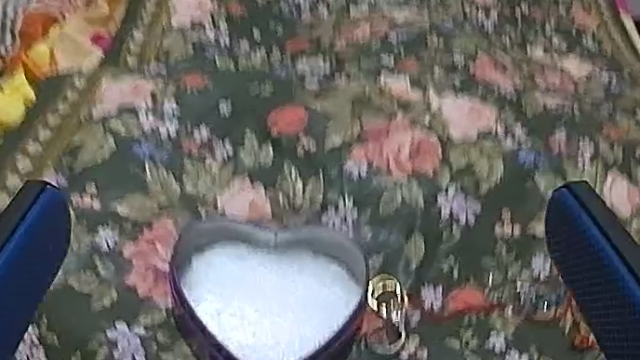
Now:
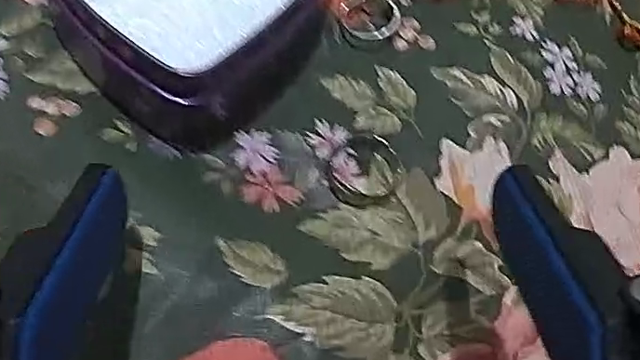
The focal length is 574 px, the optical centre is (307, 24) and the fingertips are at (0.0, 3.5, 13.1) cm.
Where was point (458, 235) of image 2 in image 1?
out of view
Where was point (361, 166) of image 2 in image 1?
out of view
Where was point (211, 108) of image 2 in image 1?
out of view
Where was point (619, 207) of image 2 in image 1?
out of view
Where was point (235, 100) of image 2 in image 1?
out of view
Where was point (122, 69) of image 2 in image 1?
out of view
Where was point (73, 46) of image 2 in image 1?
[189, 338]
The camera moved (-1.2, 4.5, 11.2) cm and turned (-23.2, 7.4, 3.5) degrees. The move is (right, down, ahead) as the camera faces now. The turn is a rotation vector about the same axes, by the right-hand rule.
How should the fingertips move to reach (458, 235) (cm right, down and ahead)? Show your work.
In image 1: out of view, so can't triangulate
Depth by eye ≈ 15.1 cm
Right of the camera ≈ 4.3 cm
Down from the camera ≈ 6.0 cm
Offset = (right, down, depth) - fingertips = (4.3, 6.0, 15.1) - (0.0, 3.5, 13.1) = (4.3, 2.5, 2.0) cm
Is that point where the fingertips would close? no
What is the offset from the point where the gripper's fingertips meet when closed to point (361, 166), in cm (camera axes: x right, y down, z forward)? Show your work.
In image 1: out of view, so can't triangulate
Depth by eye ≈ 16.4 cm
Right of the camera ≈ 1.6 cm
Down from the camera ≈ 4.2 cm
Offset = (right, down, depth) - fingertips = (1.6, 4.2, 16.4) - (0.0, 3.5, 13.1) = (1.6, 0.7, 3.3) cm
Is that point where the fingertips would close? no
